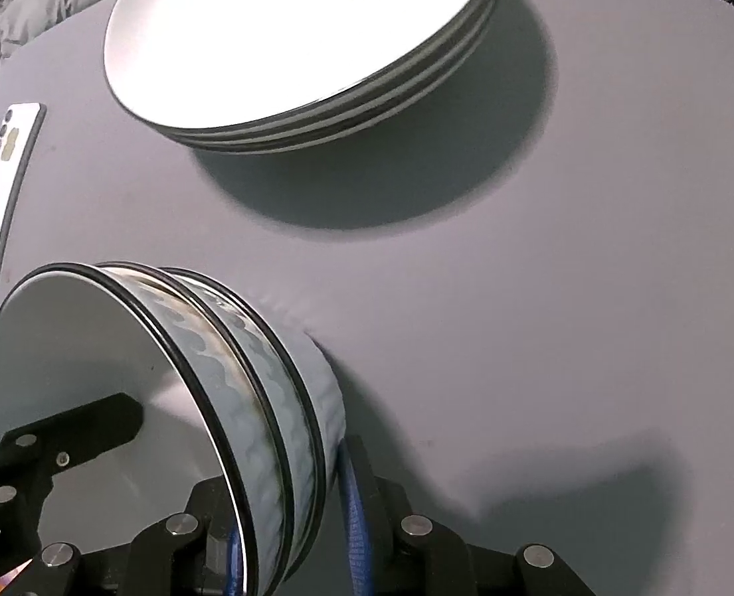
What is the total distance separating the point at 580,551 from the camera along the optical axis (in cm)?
12.4

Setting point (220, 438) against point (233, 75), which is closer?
point (220, 438)

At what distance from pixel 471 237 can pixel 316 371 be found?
0.234 ft

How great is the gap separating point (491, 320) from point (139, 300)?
11.1cm

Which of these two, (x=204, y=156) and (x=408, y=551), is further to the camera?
(x=204, y=156)

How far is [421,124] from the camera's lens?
14.8 cm

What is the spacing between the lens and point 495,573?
0.215 feet

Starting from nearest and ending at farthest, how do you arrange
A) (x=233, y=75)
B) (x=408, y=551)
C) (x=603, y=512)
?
(x=408, y=551) < (x=603, y=512) < (x=233, y=75)

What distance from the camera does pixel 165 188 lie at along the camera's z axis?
0.584ft

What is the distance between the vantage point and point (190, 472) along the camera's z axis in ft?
0.43

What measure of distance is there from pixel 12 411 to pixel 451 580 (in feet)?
0.46

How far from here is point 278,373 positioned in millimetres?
102

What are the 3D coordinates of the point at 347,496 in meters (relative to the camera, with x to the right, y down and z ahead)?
(-0.004, 0.049, 0.093)

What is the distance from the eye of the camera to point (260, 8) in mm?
157

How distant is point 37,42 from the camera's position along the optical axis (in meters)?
0.23

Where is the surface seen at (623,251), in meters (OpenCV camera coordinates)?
(0.094, -0.019, 0.128)

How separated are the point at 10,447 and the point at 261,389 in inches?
3.09

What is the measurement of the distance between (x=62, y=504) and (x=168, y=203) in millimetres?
143

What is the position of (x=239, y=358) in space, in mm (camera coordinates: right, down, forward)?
(-30, 14, 92)

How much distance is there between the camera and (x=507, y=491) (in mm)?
134

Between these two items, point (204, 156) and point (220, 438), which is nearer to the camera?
point (220, 438)

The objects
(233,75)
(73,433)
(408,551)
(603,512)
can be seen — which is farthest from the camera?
(233,75)

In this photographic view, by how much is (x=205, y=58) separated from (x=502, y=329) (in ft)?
0.56
